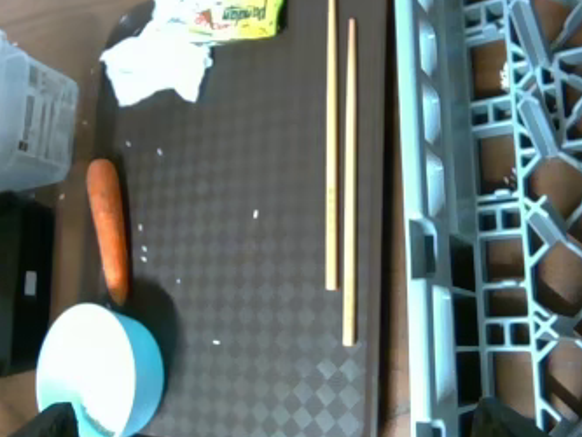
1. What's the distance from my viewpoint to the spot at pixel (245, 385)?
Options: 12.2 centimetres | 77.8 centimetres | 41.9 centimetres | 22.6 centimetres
41.9 centimetres
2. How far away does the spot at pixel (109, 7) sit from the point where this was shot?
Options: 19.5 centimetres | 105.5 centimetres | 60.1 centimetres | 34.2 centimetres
60.1 centimetres
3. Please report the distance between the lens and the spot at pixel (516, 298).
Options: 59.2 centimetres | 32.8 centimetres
32.8 centimetres
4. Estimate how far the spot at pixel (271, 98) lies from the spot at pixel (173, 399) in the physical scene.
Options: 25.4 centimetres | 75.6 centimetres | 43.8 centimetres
25.4 centimetres
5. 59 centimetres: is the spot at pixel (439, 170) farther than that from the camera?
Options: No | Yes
No
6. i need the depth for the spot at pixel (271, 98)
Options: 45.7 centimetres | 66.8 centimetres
45.7 centimetres
